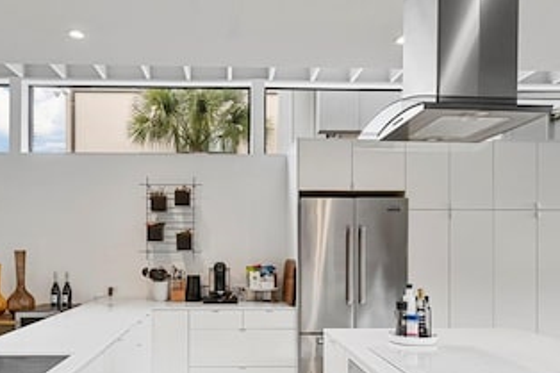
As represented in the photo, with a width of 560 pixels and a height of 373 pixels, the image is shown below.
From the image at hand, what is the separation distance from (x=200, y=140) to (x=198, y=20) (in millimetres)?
2347

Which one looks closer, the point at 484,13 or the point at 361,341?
the point at 484,13

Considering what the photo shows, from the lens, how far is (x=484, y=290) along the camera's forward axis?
4.77 metres

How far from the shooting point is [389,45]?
3669 mm

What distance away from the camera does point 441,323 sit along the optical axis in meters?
4.68

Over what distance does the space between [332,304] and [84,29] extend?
106 inches

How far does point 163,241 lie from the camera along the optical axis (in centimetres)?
512

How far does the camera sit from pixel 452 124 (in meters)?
2.36

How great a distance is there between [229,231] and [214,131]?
3.31 feet

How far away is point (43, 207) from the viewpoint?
5.09 m

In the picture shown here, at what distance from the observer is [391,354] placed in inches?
94.3

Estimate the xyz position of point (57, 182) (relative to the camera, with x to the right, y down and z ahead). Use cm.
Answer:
(-211, -3, 512)

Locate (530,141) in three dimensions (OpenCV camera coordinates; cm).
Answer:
(208, -35, 495)

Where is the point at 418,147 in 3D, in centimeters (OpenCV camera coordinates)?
(111, -30, 473)

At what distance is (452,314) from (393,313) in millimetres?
588

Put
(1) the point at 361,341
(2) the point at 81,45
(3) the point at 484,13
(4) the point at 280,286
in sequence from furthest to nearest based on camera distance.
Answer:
(4) the point at 280,286 > (2) the point at 81,45 > (1) the point at 361,341 > (3) the point at 484,13

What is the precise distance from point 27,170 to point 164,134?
134 cm

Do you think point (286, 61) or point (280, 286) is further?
point (280, 286)

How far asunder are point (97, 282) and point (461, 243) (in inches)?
129

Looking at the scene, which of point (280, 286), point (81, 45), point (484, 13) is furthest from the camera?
point (280, 286)

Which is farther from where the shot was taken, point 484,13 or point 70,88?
point 70,88

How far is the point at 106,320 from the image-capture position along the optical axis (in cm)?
347

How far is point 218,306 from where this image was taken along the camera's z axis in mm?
4529
